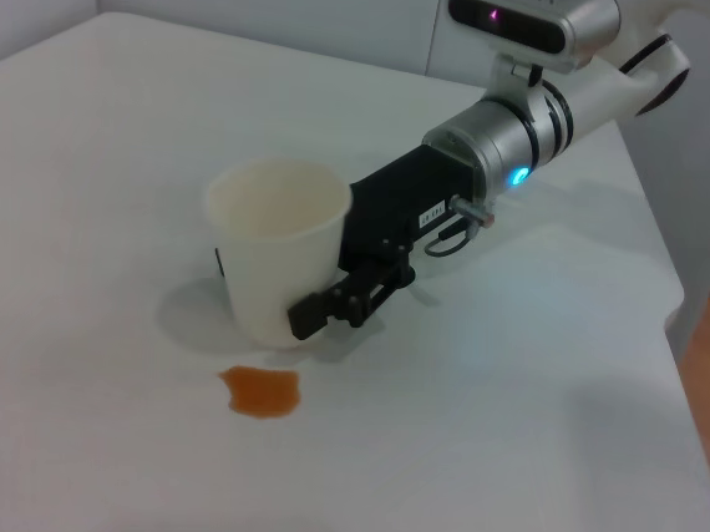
Operator: Could you tell me how far apart the surface at (467, 150) and the surface at (397, 495) really are?
Robot: 0.191m.
Operator: I want to know how far the surface at (586, 267) is from the camera.
Robot: 0.534m.
Operator: Find the distance between the surface at (397, 495) and the camera.
Robot: 0.329m.
Operator: Report the depth value at the surface at (329, 506).
Robot: 0.318m.
Operator: Which of these two is further from the camera: the surface at (467, 150), the surface at (151, 104)?
Robot: The surface at (151, 104).
Operator: What distance is the surface at (684, 477) from the camera at?
Robot: 0.367m.
Operator: Could you estimate how far the surface at (684, 197) is from the camera?
Robot: 0.898m.
